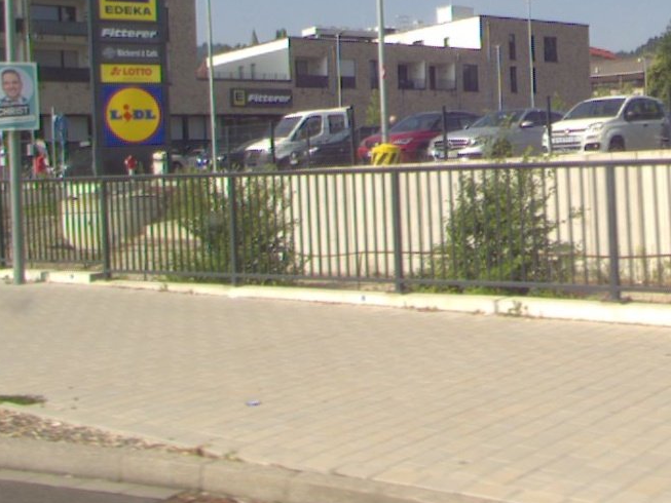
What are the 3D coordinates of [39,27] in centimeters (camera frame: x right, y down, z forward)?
(-1963, -1485, 7244)

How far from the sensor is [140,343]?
8.81 metres

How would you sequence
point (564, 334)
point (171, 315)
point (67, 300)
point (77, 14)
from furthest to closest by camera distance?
point (77, 14) > point (67, 300) > point (171, 315) > point (564, 334)

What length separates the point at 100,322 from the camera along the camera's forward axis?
10.1m

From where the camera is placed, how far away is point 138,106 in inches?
1433

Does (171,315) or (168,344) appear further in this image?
(171,315)

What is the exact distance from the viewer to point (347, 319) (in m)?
9.30

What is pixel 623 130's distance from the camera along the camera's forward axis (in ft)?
64.9

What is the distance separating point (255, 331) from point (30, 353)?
1.74m

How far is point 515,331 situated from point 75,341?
370 cm

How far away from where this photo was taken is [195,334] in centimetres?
917

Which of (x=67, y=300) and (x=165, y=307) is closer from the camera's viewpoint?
(x=165, y=307)

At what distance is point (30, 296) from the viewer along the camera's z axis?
12452 millimetres

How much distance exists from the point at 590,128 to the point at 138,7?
881 inches

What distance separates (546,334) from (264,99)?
246 feet

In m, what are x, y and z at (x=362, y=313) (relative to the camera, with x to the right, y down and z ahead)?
(0.28, 0.55, 9.62)

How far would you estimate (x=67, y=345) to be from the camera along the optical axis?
8930mm

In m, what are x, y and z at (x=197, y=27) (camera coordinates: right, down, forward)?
(-10.11, -16.44, 78.40)

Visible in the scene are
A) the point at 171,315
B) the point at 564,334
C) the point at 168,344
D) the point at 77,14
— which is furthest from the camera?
the point at 77,14

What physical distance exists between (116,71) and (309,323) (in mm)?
28515

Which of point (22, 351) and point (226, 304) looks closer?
point (22, 351)

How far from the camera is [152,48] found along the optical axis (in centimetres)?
3654

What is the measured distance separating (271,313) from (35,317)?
245 centimetres
